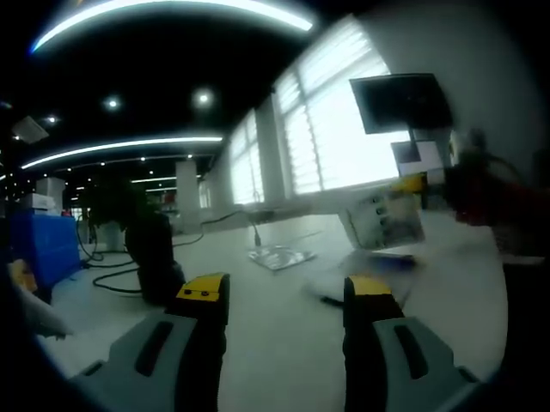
Q1. please estimate depth for the stand at column 155, row 257
a: 48 centimeters
b: 24 centimeters
A1. b: 24 centimeters

Q2. depth from camera for the spot at column 154, row 304
a: 23 centimeters
b: 38 centimeters
c: 63 centimeters
A2. a: 23 centimeters

Q3. Can you tell how far the spot at column 403, row 302 is from the camera?
a: 33 centimeters
b: 18 centimeters
A3. b: 18 centimeters

Q4. How far away from the viewer does the spot at column 341, row 334 sit?
a: 8 centimeters
b: 16 centimeters
c: 33 centimeters
d: 69 centimeters
A4. b: 16 centimeters

